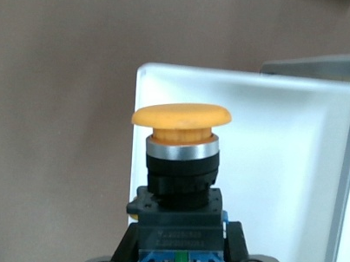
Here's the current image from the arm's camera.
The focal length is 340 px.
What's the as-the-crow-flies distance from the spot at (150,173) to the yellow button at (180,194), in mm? 14 millimeters
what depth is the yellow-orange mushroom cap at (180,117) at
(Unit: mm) 126 millimeters
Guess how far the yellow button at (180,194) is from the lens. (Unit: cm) 13.1 centimeters
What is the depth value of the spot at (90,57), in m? 0.466 meters
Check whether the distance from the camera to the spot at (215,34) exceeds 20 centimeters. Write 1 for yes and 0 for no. 1
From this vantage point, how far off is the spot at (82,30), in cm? 45.8 centimeters
